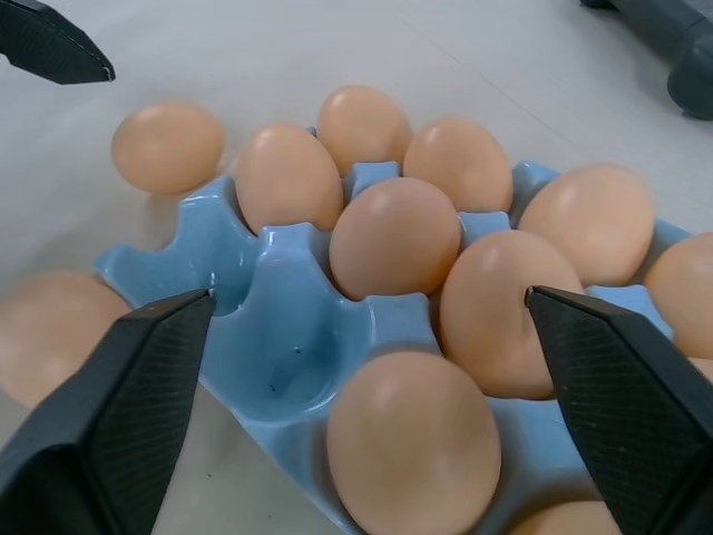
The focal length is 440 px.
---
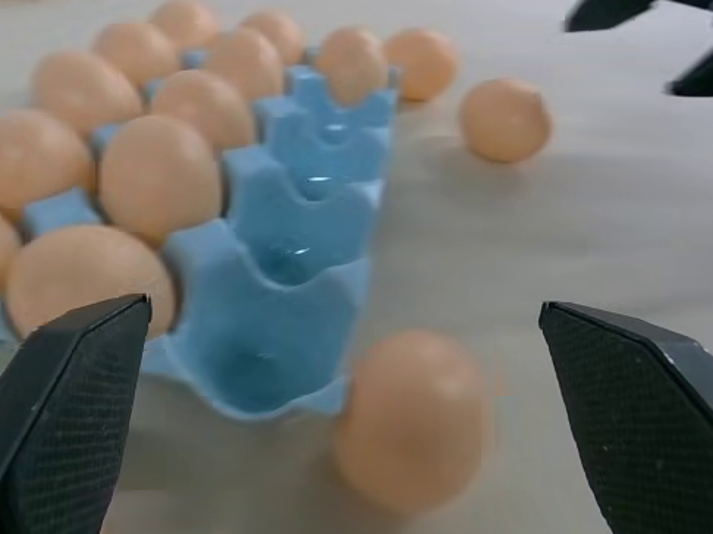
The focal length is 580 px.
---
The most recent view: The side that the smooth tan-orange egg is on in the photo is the right.
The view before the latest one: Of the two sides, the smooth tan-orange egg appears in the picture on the left.
